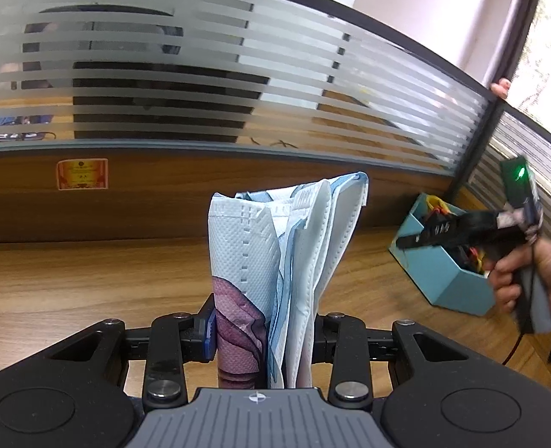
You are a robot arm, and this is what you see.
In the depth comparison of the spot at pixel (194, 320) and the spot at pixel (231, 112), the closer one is the spot at pixel (194, 320).
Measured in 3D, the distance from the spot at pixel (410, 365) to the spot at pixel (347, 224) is 0.050 m.
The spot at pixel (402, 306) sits 0.476 m from the camera.
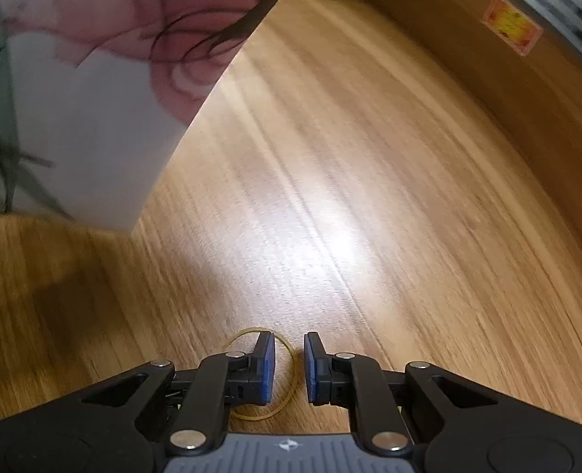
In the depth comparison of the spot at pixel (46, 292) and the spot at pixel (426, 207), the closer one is the spot at pixel (46, 292).
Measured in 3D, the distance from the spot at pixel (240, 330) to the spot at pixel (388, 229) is 0.093 m.
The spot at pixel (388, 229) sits 0.178 m from the camera.
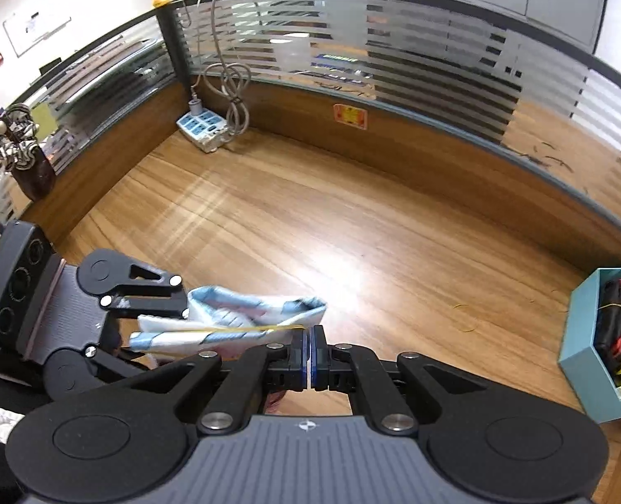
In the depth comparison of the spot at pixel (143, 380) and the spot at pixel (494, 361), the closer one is the spot at pixel (143, 380).
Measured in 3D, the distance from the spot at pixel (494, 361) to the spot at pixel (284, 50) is 0.622 m.
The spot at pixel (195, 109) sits 0.694 m from the camera.
